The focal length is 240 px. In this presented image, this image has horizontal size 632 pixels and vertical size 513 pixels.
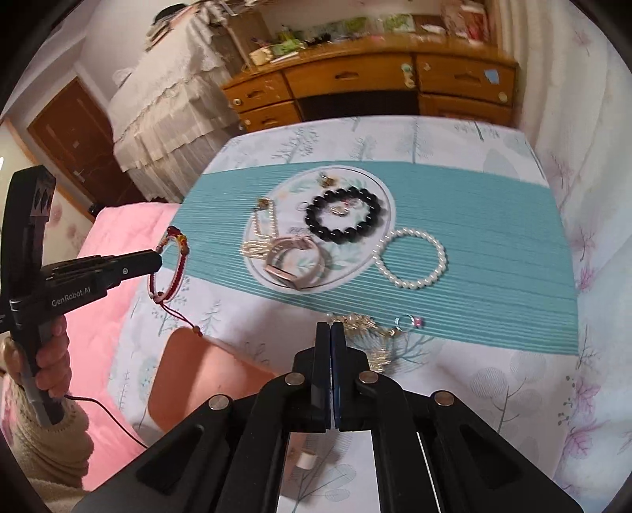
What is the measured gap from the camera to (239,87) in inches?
31.27

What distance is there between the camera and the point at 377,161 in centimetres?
32.7

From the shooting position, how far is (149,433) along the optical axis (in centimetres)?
22.5

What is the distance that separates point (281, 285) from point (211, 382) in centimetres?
14.6

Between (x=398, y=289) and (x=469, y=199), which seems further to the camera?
(x=469, y=199)

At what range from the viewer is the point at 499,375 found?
0.163m

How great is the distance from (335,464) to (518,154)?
0.481 metres

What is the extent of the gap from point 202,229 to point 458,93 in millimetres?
863

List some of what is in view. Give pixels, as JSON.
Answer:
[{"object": "gold chain", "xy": [363, 321]}]

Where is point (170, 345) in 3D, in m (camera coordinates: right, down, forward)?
(-0.182, 0.085, 0.231)

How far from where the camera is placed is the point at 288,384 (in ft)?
0.255

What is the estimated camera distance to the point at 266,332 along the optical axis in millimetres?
252

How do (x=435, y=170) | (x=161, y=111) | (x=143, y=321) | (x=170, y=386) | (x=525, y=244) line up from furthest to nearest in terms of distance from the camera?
(x=161, y=111), (x=143, y=321), (x=435, y=170), (x=170, y=386), (x=525, y=244)

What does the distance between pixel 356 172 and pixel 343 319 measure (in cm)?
21.6

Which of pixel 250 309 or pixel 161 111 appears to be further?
pixel 161 111

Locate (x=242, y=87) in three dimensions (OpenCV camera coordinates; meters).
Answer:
(-0.370, -0.818, 0.796)

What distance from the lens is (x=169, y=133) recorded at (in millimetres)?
1026

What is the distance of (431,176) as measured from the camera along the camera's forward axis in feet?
0.940
